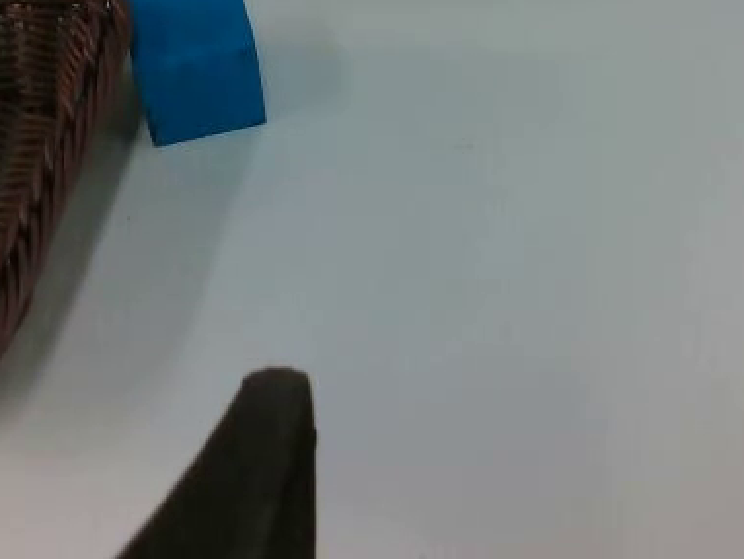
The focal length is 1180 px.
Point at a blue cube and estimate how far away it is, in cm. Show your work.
Position in the image: (197, 55)
Endpoints: (132, 68), (256, 44)
Apparent size = √((256 − 132)² + (68 − 44)²) = 126 px
Actual size ≈ 4.9 cm
Distance from the camera = focal length × actual size / apparent size = 1180 × 4.9 / 126 = 45.9 cm
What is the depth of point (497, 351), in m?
0.432
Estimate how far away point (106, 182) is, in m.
0.487
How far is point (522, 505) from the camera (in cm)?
39.5
